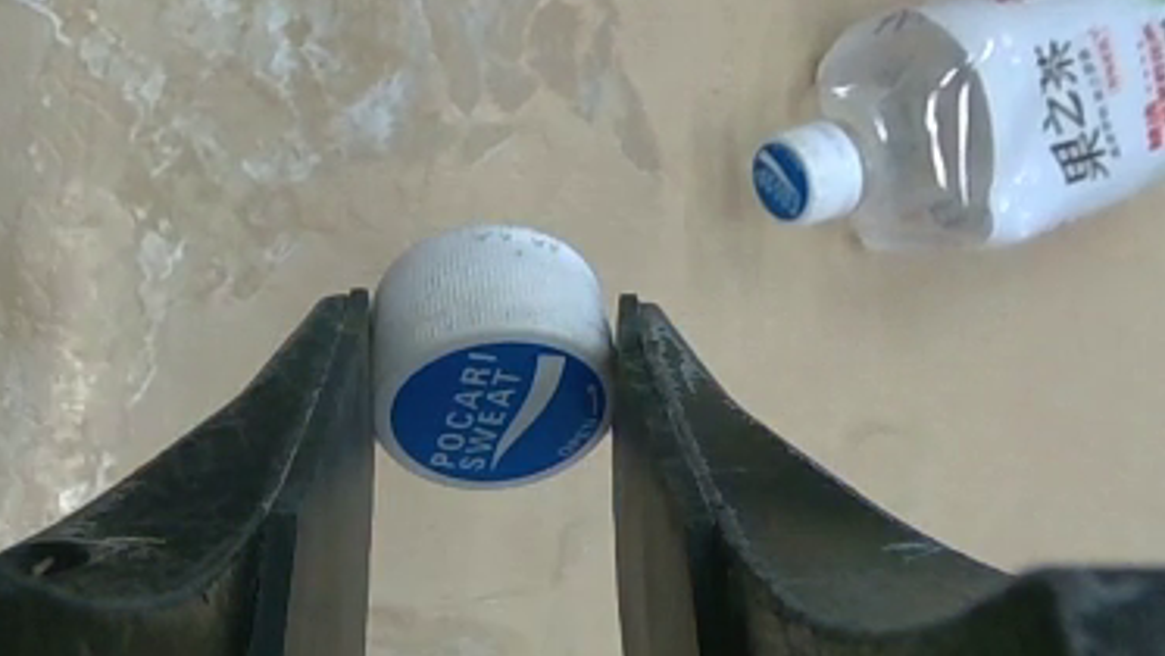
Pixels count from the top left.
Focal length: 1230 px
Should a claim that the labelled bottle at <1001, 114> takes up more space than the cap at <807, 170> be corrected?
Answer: No
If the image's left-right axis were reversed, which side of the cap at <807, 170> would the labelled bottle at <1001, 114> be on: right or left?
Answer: Left
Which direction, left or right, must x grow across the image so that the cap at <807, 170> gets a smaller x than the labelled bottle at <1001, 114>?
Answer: Right
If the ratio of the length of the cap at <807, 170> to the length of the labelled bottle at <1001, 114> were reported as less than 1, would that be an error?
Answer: No
